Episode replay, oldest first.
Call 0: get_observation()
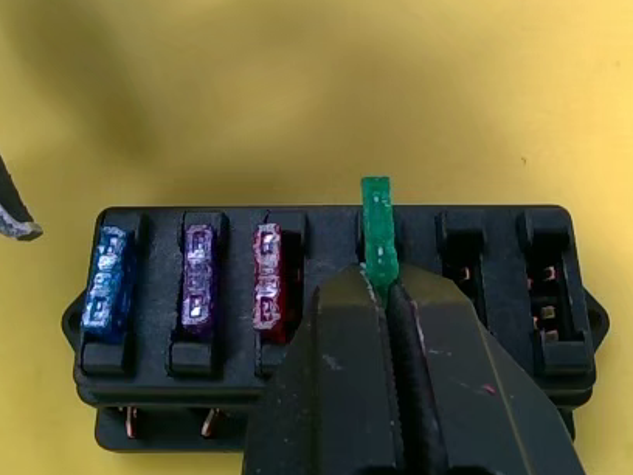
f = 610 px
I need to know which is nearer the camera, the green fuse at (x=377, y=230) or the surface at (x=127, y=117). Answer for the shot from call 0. The green fuse at (x=377, y=230).
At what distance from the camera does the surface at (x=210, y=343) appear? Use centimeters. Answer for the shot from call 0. 10.9 cm.
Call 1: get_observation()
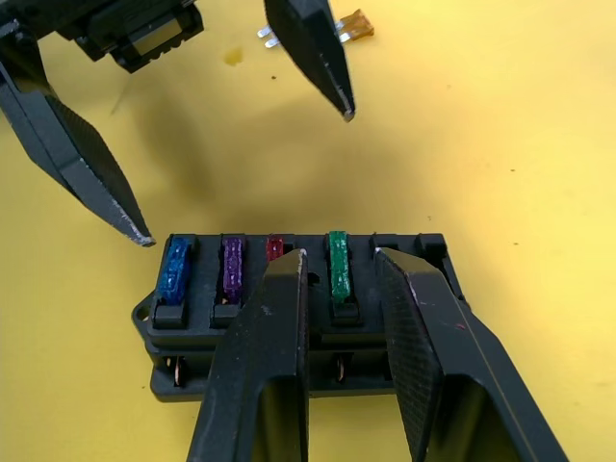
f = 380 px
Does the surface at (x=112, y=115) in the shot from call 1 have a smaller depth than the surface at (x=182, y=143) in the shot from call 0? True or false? False.
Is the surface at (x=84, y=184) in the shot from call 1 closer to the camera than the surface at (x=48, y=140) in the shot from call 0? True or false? True.
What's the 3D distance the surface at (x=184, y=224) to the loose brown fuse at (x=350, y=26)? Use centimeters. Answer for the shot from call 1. 14.1 cm.
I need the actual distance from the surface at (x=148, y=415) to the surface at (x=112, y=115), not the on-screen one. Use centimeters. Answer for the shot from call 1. 13.7 cm.
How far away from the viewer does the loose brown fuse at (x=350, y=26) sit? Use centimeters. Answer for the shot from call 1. 20.7 cm.
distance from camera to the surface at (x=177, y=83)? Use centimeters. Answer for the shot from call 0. 15.9 cm.
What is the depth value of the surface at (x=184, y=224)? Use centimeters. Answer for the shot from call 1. 15.8 cm.
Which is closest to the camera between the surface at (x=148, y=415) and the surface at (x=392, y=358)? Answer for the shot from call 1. The surface at (x=392, y=358).
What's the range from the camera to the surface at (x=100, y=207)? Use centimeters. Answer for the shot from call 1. 10.1 cm.
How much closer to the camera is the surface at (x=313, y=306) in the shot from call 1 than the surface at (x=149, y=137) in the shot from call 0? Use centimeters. 3.8 cm.
